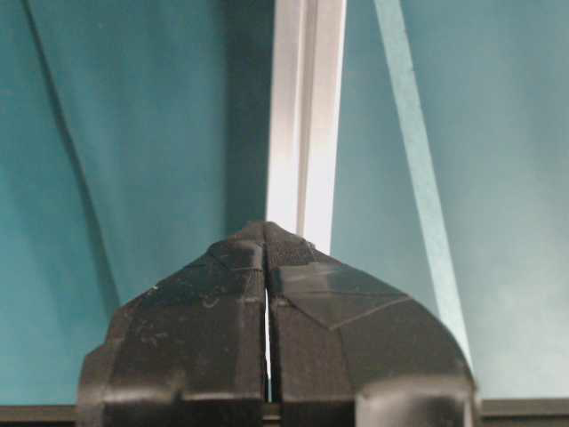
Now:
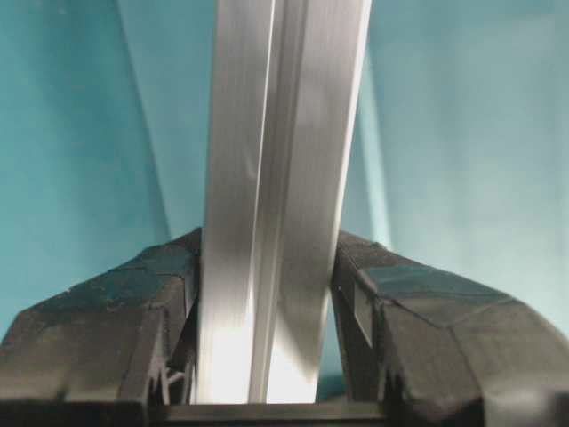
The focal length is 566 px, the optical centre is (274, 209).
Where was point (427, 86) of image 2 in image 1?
[497, 54]
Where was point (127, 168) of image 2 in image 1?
[47, 222]
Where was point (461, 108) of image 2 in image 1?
[557, 84]
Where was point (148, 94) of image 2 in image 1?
[64, 109]
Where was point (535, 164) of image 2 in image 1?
out of view
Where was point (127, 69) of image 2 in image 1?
[31, 75]
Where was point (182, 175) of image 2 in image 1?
[128, 227]
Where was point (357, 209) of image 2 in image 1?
[401, 258]
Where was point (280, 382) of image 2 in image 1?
out of view
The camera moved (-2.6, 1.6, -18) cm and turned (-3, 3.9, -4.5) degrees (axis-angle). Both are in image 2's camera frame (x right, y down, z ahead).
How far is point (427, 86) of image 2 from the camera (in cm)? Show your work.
In image 1: (497, 54)
Lens distortion: small
Without the rotation = (497, 54) rotated by (3, -3.9, 4.5) degrees = (469, 42)
Shift in y = 42 − 86 = -44 px
Pixels from centre = 42 − 209 = -167 px
Depth = (focal length × move down − pixels from centre × move ahead) ÷ shift = (566 × 1.6 − (-167) × (-18)) ÷ (-44) = (905.6 − 3006) ÷ (-44) = -2100.4 ÷ (-44) = 47.7 cm
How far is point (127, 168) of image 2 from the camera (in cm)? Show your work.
In image 1: (47, 222)
Lens distortion: small
Without the rotation = (47, 222) rotated by (3, -3.9, 4.5) degrees = (2, 172)
Shift in x = 2 − 127 = -125 px
Pixels from centre = 2 − 274 = -272 px
Depth = (focal length × move right − pixels from centre × move ahead) ÷ shift = (566 × (-2.6) − (-272) × (-18)) ÷ (-125) = (-1471.6 − 4896) ÷ (-125) = -6367.6 ÷ (-125) = 50.9 cm
